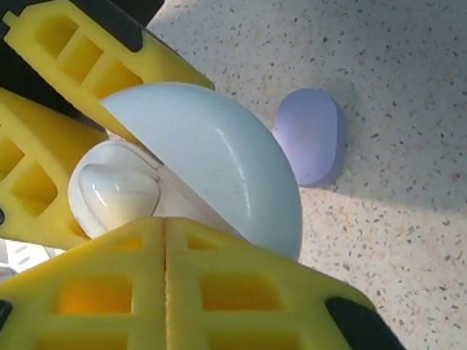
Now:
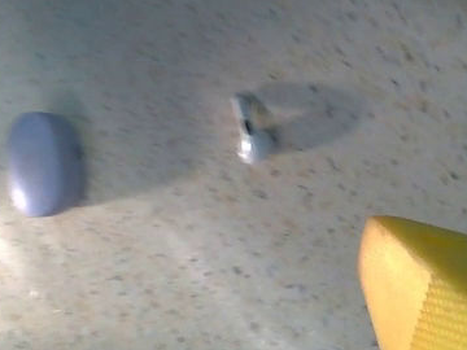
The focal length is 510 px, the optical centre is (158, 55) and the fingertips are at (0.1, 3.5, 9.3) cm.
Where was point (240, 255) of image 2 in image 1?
out of view
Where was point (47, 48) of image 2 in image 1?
[335, 34]
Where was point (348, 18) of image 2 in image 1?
out of view
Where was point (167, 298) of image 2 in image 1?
[397, 308]
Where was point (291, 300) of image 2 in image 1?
out of view
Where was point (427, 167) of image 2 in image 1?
out of view
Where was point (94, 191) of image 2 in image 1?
[346, 181]
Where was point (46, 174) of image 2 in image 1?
[318, 151]
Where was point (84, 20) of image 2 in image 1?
[391, 26]
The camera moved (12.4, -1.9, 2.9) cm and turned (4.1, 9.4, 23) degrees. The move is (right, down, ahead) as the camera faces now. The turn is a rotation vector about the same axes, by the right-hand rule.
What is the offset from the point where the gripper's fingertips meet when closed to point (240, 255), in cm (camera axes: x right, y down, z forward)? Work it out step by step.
In image 1: out of view, so can't triangulate
Estimated depth ≈ 23.2 cm
Right of the camera = (x − centre x) × depth / focal length = (240 − 158) × 23.2 / 510 = 3.7 cm
Down from the camera = (y − centre y) × depth / focal length = (255 − 55) × 23.2 / 510 = 9.1 cm
Offset = (right, down, depth) − fingertips = (3.7, 9.1, 23.2) − (0.1, 3.5, 9.3) = (3.6, 5.6, 13.9) cm
Between the fingers? no
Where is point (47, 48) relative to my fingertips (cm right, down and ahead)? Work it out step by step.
In image 1: (335, 34)
Lens distortion: small
Corrected for the turn = (335, 34) rotated by (-4.1, -9.4, -23) degrees = (233, 21)
Shift in x = 233 − 47 = 186 px
Pixels from centre = 233 − 158 = 75 px
Depth = (focal length × move right − pixels from centre × move ahead) / shift = (510 × 12.4 − 75 × 2.9) / 186 = (6324 − 217.5) / 186 = 6106.5 / 186 = 32.8 cm
Right of the camera = (x − centre x) × depth / focal length = (47 − 158) × 32.8 / 510 = -7.1 cm
Down from the camera = (y − centre y) × depth / focal length = (48 − 55) × 32.8 / 510 = -0.5 cm
Offset = (right, down, depth) − fingertips = (-7.1, -0.5, 32.8) − (0.1, 3.5, 9.3) = (-7.2, -4.0, 23.5) cm
Between the fingers? no
